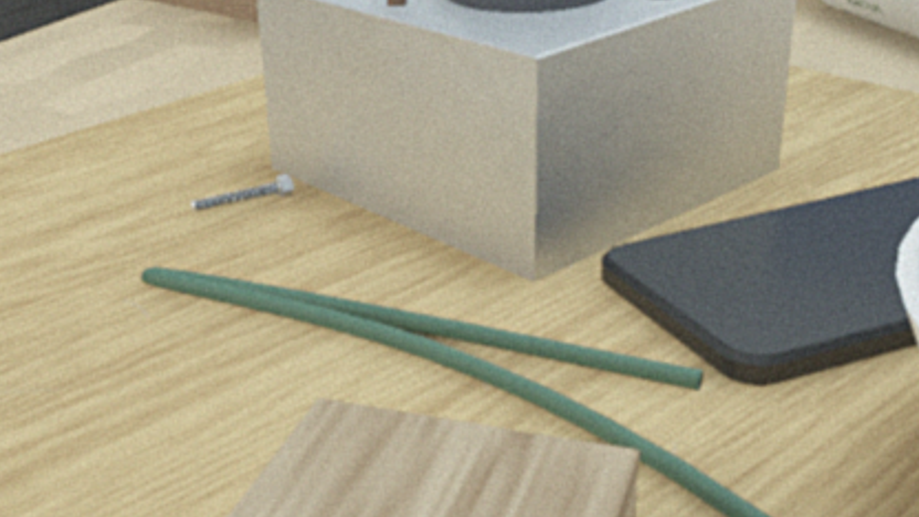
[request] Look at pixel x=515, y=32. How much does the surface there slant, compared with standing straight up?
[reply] 90°.
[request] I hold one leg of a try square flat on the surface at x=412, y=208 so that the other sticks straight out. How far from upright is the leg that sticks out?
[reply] 90°.
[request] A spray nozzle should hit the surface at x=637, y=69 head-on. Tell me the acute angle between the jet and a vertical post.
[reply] 90°.
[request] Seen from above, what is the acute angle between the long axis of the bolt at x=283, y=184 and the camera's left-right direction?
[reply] 29°.
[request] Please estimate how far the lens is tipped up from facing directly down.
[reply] 64°.
